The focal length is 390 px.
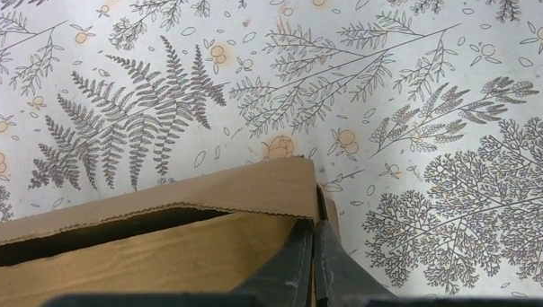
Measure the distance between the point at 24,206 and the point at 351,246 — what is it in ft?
0.771

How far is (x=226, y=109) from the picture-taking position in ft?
0.898

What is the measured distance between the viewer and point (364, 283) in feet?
0.273

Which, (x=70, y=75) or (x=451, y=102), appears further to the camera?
(x=70, y=75)

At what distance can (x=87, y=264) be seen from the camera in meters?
0.173

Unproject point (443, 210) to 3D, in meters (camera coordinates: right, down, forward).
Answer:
(0.107, 0.035, 0.230)

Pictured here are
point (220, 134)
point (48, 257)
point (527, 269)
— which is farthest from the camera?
point (220, 134)

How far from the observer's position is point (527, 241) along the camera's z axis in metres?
0.216

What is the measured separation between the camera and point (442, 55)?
24.5 centimetres

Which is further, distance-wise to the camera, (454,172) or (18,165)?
(18,165)

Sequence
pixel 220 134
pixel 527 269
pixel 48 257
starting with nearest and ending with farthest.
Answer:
pixel 48 257
pixel 527 269
pixel 220 134

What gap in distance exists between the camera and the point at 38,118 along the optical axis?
0.306 meters

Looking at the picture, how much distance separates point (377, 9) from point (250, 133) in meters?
0.119

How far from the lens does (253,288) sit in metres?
0.082

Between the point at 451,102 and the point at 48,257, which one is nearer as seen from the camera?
the point at 48,257

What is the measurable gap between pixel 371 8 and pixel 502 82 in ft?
0.322

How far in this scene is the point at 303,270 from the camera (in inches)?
3.66

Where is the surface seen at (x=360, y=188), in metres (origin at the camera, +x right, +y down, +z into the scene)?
(0.057, 0.023, 0.244)

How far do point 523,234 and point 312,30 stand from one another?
7.43 inches

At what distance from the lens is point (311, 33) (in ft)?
0.880

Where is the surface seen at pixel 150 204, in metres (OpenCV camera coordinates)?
(-0.052, 0.022, 0.173)

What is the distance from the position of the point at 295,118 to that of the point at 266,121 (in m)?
0.020

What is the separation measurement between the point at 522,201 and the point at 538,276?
46 mm
